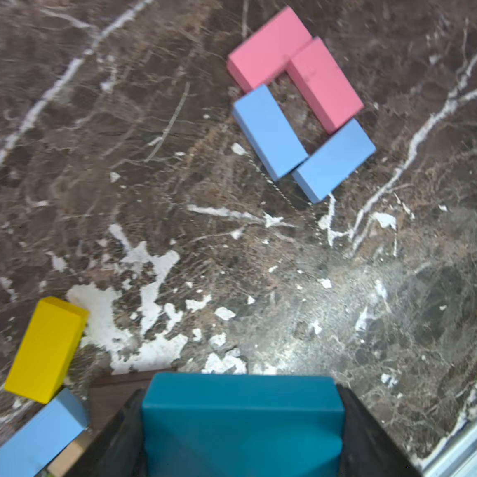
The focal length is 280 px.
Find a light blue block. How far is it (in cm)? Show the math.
Location: (35, 441)
Opposite edges: (24, 426), (53, 458)
Span in pixels = √((53 − 24)² + (458 − 426)²) = 43 px
True span ≈ 2.9 cm
Depth = focal length × true span / span in pixels = 280 × 2.9 / 43 = 18.9 cm
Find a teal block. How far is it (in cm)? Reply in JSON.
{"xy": [243, 429], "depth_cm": 8.0}
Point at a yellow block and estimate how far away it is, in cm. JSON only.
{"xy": [46, 348], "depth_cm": 18.8}
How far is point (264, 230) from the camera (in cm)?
22.1
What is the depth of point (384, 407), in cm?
23.5
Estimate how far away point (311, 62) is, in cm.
21.0
